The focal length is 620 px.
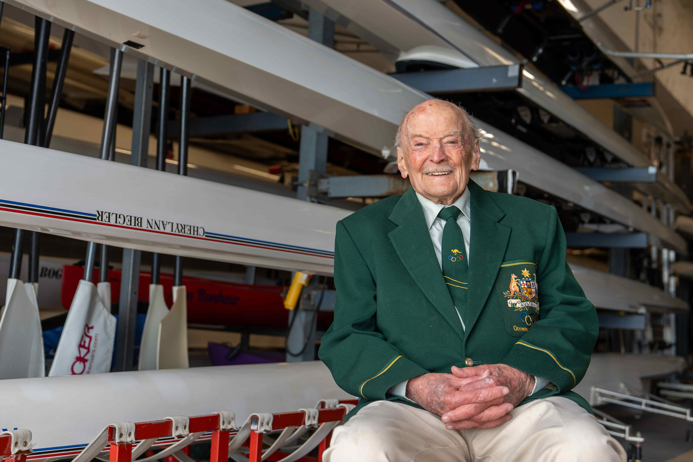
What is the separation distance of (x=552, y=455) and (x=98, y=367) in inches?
72.6

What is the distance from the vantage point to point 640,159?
521 centimetres

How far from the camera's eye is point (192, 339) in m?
7.11

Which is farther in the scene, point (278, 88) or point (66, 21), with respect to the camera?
point (278, 88)

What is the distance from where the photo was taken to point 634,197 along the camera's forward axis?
719 centimetres

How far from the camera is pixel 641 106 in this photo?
5367 mm

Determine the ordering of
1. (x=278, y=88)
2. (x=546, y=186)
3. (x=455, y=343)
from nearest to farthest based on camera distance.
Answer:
(x=455, y=343) < (x=278, y=88) < (x=546, y=186)

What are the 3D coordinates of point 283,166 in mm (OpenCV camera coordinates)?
(-706, -724, 6973)

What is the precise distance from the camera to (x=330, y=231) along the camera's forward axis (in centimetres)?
289

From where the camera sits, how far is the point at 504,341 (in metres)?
1.41

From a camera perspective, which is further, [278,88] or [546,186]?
[546,186]

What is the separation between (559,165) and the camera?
4.02 meters

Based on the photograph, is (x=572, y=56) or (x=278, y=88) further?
(x=572, y=56)

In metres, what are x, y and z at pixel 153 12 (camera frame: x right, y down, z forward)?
(-0.65, -0.73, 2.08)

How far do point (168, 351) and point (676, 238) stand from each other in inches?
234

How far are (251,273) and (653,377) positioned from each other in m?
3.69

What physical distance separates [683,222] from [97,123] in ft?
26.6

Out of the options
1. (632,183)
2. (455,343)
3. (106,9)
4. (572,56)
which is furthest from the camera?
(632,183)

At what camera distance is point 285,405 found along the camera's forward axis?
2.47 metres

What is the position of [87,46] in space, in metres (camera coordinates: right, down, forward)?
(-1.33, -0.95, 3.20)

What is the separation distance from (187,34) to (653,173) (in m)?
4.08

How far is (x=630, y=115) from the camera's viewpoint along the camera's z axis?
628cm

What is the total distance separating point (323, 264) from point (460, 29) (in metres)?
1.45
